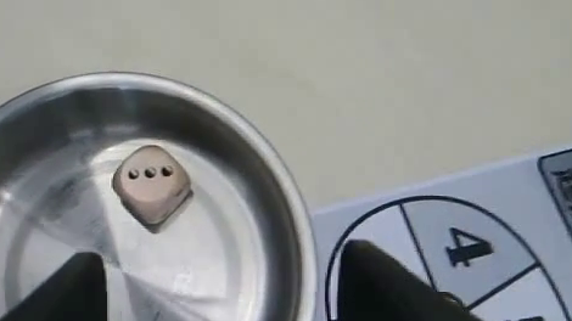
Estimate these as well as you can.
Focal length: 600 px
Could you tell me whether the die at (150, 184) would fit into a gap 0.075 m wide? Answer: Yes.
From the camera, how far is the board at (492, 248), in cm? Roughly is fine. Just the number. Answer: 30
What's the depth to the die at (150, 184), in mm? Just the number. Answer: 290
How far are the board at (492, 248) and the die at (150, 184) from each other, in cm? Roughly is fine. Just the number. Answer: 18
